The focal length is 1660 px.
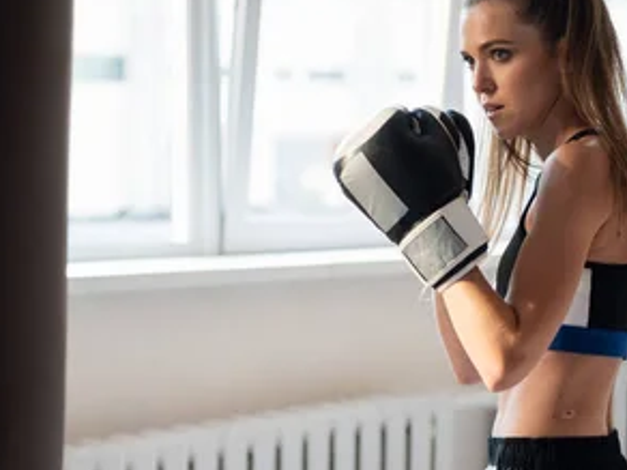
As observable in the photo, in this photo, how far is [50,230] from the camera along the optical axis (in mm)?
1522

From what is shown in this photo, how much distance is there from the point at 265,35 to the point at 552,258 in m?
1.94

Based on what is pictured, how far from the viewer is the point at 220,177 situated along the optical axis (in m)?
3.70

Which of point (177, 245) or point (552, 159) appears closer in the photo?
point (552, 159)

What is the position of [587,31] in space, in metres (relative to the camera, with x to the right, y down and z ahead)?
(0.34, -0.25, 2.10)

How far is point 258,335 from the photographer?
140 inches

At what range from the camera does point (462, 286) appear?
2007 mm

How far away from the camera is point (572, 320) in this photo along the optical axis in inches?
81.9

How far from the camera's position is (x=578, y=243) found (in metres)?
2.01

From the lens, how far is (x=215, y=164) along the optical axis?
12.1ft

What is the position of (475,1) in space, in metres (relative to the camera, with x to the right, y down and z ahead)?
(0.21, -0.30, 2.13)

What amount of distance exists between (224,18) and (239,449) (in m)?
1.00

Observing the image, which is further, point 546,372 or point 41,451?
point 546,372

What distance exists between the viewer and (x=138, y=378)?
335cm

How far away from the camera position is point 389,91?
4078 mm

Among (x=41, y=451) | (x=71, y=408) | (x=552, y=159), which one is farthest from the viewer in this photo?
(x=71, y=408)

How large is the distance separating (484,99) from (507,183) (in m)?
0.22

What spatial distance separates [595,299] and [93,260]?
5.36 ft

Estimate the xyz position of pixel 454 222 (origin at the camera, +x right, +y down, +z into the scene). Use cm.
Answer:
(17, -2, 200)

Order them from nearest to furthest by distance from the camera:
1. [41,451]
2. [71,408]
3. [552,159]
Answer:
[41,451]
[552,159]
[71,408]

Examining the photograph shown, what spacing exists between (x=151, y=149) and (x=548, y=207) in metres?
1.78

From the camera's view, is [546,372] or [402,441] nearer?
[546,372]

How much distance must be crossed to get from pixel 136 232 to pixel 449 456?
2.85 ft
